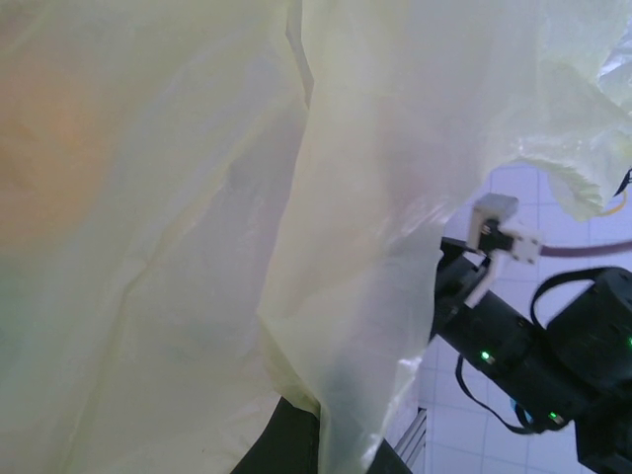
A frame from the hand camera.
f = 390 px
Query: Estimate how far from the lens the spot at pixel <272, 227> is. (in inches) Just the number.
Result: 12.0
Query: How far is it from the bag near <197, 197> over to the spot at pixel <272, 227> (inches)? Just the number.
Result: 3.1
Query: Out of the spot at pixel <188, 78> and the spot at pixel <576, 409>, which one is the farther away?
Result: spot at pixel <576, 409>
Query: Compute the depth of the bag near <197, 197> in camera coordinates. (in inches) Just the number.
Result: 9.4
Query: Please tell me the depth of the spot at pixel <595, 330> as seen from the camera. (in inches) Just the number.
Result: 9.6
Query: Tell me how far into the scene the spot at pixel <198, 119> sits, measured from the camera. (in inches) Just the number.
Result: 9.4
